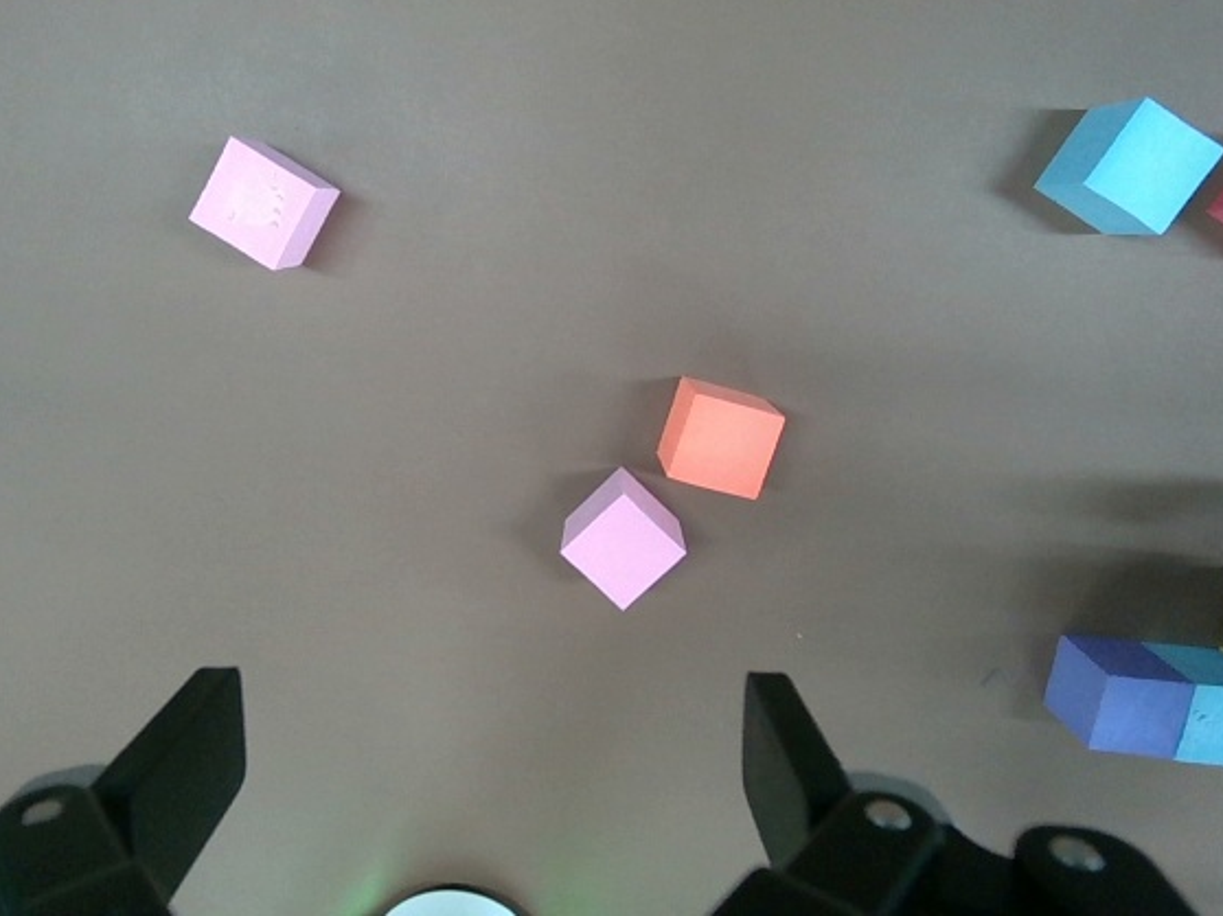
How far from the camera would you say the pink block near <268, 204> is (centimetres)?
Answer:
53.2 cm.
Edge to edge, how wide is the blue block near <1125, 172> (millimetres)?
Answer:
80 mm.
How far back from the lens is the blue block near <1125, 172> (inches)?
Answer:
20.2 in.
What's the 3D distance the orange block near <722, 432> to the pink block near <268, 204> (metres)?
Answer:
0.323 m.
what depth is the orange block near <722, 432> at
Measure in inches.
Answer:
21.8 in.
